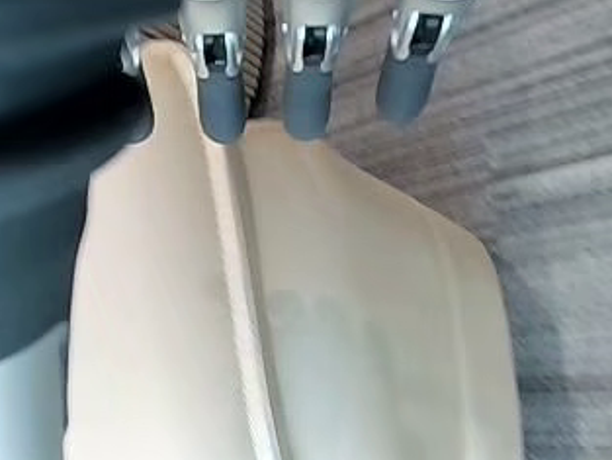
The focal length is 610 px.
[request] Guess how far the surface at [544, 114] is from the lens. No need to be exact. Say it as you would aloud.
[reply] Seven hundred four millimetres.
[request] Which of these is closer to the viewer: the surface at [212, 177] or the surface at [562, 0]?
[reply] The surface at [212, 177].
[request] I want to know how far the surface at [556, 171] is from the camera. No need to be exact. Say it as you would aloud.
[reply] Six hundred eighty-nine millimetres.
